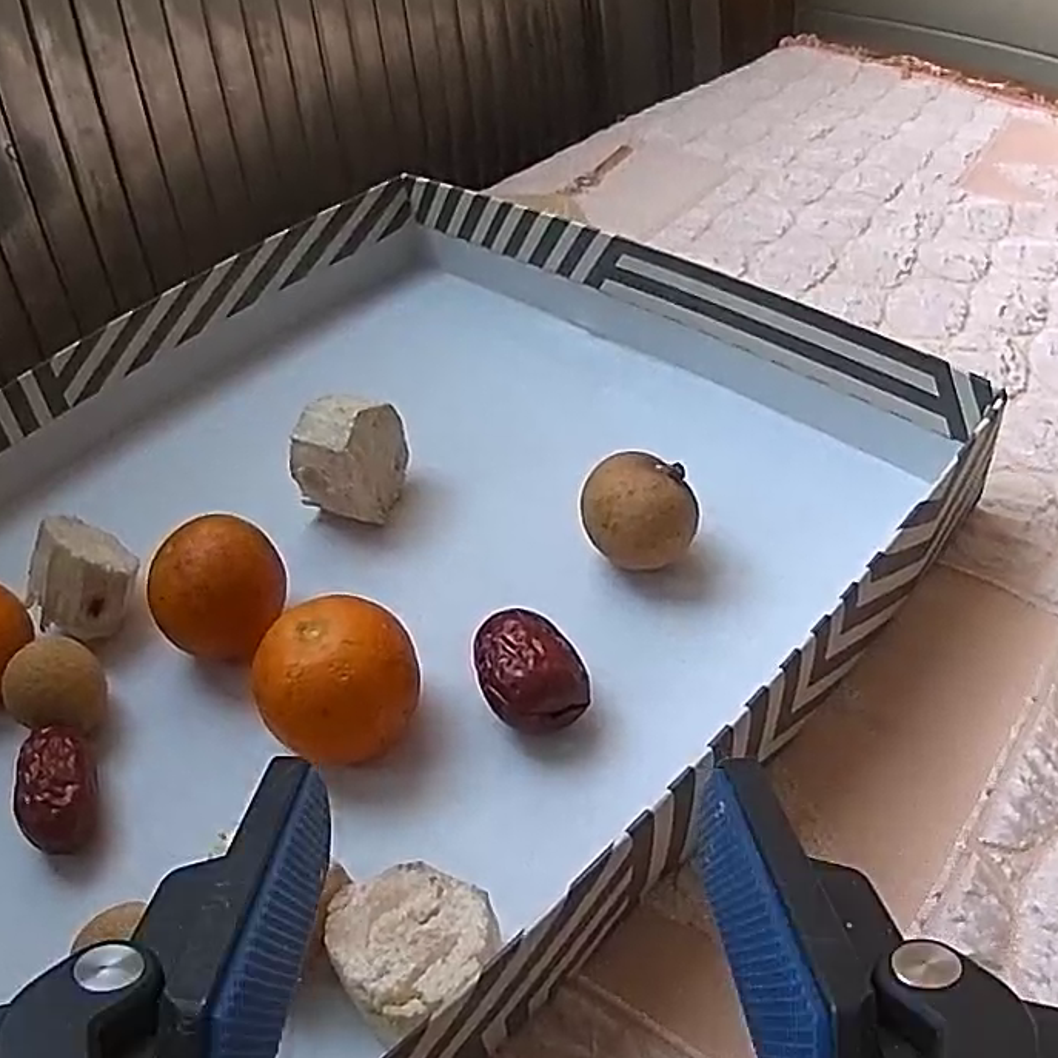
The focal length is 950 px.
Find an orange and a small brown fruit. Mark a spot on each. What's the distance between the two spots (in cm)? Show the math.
Orange: at (333, 670), depth ≈ 17.7 cm
Small brown fruit: at (641, 510), depth ≈ 20.4 cm
Offset across the image ≈ 7.0 cm
Depth offset = 20.4 − 17.7 = 2.7 cm
Distance = √(offset across the image² + depth offset²) = √(7.0² + 2.7²) = 7.5 cm
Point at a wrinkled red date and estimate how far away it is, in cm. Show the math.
Pixel: (530, 670)
Edge pixels: (491, 616), (564, 726)
Apparent size = √((564 − 491)² + (726 − 616)²) = 132 px
True size ≈ 2.7 cm
Depth = focal length × true size / apparent size = 950 × 2.7 / 132 = 19.4 cm
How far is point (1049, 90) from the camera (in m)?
0.48
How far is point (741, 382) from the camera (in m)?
0.26
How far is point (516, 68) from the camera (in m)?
0.56
